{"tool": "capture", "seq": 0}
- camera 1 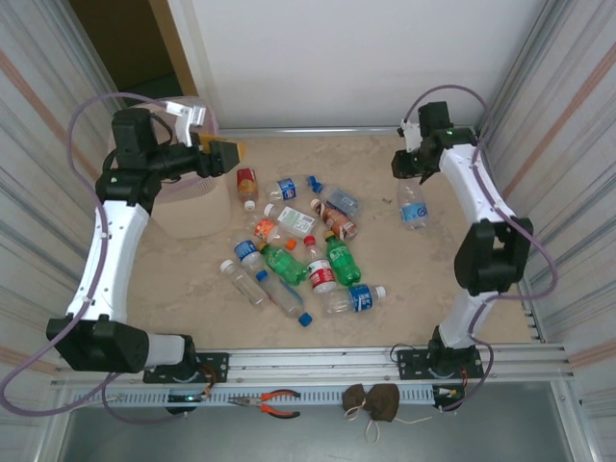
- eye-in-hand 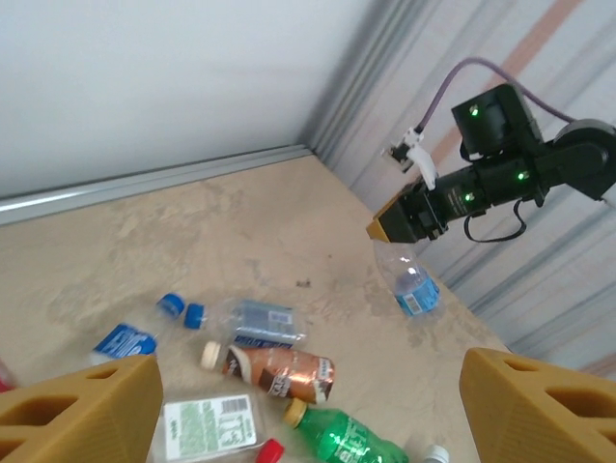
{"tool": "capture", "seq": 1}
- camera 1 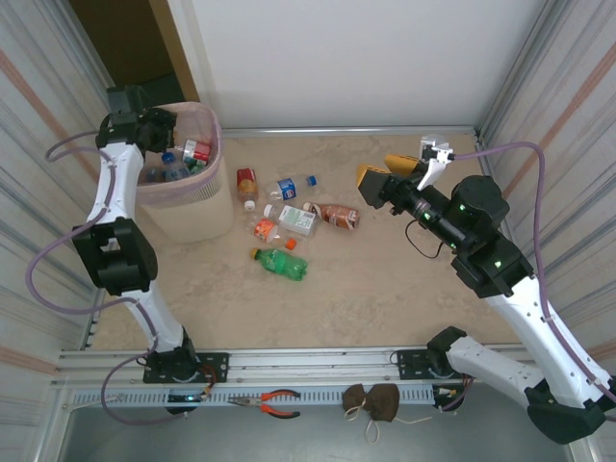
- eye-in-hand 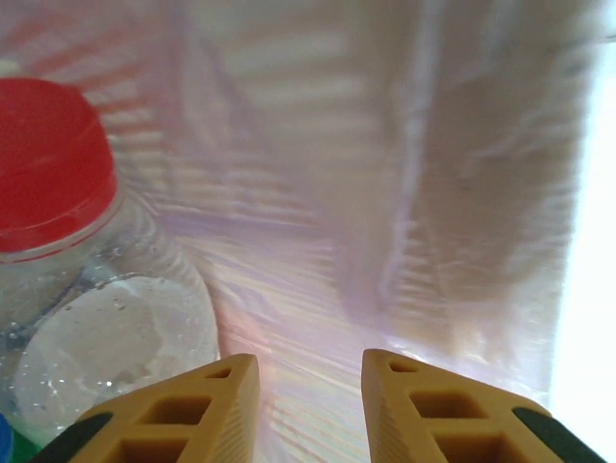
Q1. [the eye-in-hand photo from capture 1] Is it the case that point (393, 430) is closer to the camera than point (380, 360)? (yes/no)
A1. yes

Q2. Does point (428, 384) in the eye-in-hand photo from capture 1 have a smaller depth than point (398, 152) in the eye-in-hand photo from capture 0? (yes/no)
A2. yes

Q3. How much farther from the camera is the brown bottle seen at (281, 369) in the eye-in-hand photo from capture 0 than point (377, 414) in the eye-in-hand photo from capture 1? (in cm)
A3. 38.0 cm

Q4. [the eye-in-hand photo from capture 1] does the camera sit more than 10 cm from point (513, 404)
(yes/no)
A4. no

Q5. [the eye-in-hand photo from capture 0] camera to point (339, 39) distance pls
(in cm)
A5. 82.8 cm

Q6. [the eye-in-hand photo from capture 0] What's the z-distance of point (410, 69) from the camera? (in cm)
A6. 80.9 cm

